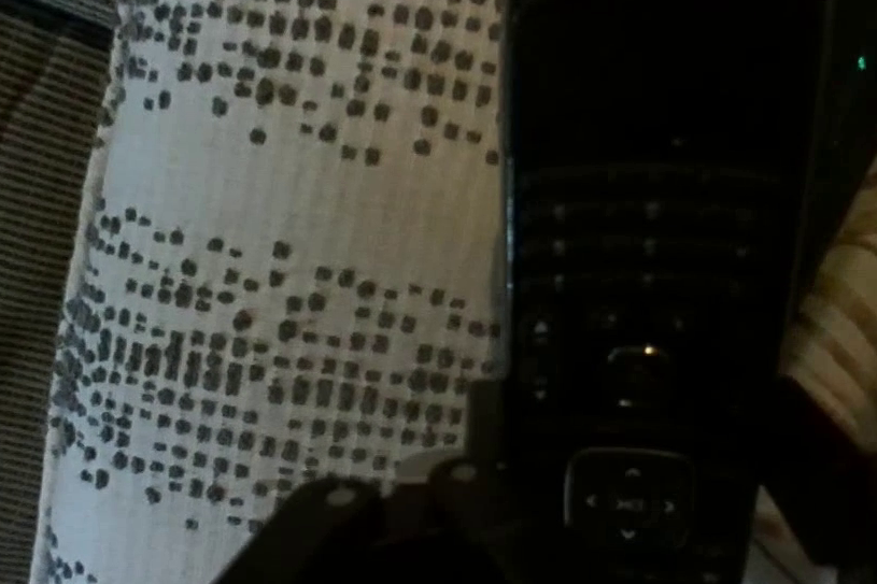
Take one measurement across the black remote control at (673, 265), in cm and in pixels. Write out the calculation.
Physical span: about 5.4 cm
Edge pixels: (506, 253), (792, 274)
Span in pixels = sqrt((792 - 506)^2 + (274 - 253)^2) = 287 px
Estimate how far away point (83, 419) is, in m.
0.256
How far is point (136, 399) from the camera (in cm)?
24.5
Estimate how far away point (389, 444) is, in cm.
24.1
